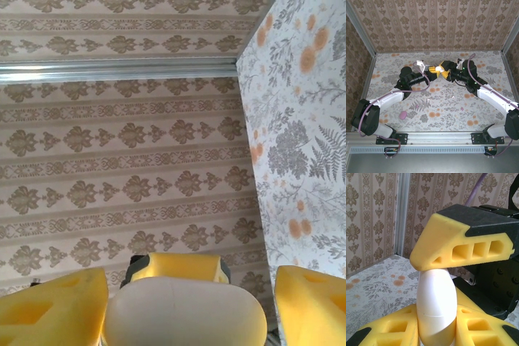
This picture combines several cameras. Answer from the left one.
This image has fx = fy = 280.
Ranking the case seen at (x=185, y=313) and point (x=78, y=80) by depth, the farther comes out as point (x=78, y=80).
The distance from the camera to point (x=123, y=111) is 76 centimeters.
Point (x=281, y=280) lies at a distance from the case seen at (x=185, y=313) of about 3 centimeters.
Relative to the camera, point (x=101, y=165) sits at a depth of 73 centimeters.
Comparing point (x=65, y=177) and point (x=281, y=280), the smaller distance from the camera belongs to point (x=281, y=280).
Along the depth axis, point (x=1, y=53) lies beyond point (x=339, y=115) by 29 centimeters.
